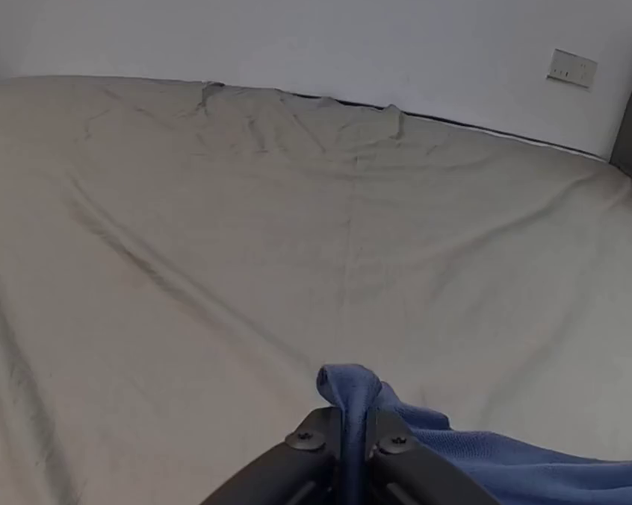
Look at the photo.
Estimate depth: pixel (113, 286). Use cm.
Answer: 40.5 cm
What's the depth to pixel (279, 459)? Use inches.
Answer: 3.4 in
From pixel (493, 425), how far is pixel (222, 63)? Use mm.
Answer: 1093 mm
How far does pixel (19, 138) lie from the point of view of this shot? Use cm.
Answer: 67.2 cm
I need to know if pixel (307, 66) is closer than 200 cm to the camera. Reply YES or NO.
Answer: YES
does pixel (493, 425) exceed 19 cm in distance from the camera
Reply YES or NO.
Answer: YES
